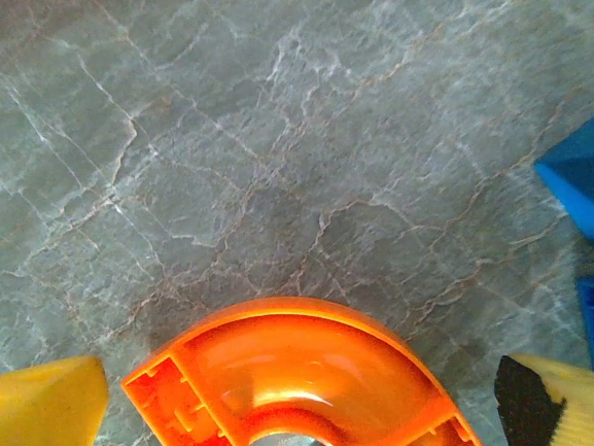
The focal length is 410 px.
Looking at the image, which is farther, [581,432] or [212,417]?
[212,417]

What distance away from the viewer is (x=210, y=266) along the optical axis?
0.367 feet

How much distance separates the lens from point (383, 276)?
111mm

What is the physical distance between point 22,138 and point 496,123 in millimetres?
130

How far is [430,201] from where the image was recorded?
110 millimetres

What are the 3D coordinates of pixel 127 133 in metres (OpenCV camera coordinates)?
(-0.047, -0.025, 0.110)

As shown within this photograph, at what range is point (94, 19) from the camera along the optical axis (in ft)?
0.357

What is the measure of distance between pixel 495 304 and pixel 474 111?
5.2cm

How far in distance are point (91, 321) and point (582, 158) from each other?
0.131m

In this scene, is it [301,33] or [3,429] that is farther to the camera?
[301,33]

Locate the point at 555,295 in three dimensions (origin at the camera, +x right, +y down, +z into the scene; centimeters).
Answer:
(7.0, 2.0, 11.1)

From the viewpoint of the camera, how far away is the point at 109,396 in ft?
0.375

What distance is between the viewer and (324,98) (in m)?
0.109

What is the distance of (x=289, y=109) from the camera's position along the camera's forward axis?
0.109 meters

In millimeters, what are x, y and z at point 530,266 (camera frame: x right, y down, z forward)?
(64, 12, 110)

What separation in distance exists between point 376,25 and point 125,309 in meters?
0.104

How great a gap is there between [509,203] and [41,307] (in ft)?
0.438

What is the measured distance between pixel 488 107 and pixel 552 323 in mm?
61

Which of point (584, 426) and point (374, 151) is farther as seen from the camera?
point (374, 151)

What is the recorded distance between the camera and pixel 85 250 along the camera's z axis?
0.368 ft

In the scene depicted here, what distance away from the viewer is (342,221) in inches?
4.35
